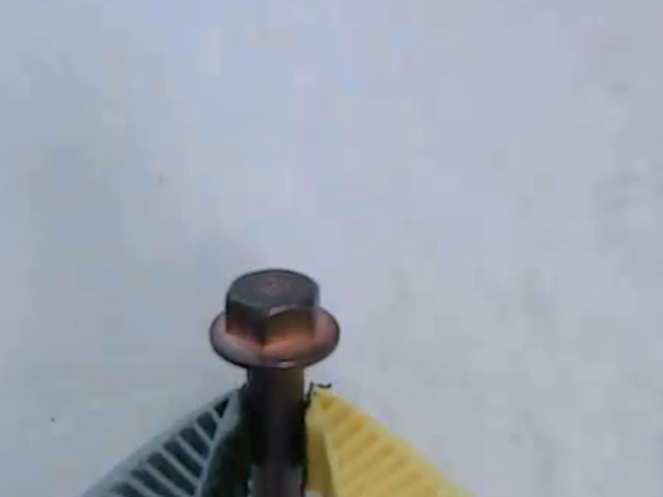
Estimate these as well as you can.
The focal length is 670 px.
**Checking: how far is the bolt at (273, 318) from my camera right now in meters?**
0.105 m

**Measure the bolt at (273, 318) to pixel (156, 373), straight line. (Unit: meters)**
0.067 m

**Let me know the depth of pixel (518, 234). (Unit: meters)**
0.163 m

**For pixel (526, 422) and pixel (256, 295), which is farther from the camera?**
Pixel (526, 422)

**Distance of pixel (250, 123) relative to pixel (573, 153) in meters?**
0.078 m

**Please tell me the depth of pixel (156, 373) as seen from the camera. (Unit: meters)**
0.160 m

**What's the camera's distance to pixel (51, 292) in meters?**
0.165 m

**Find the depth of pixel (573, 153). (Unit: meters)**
0.166 m

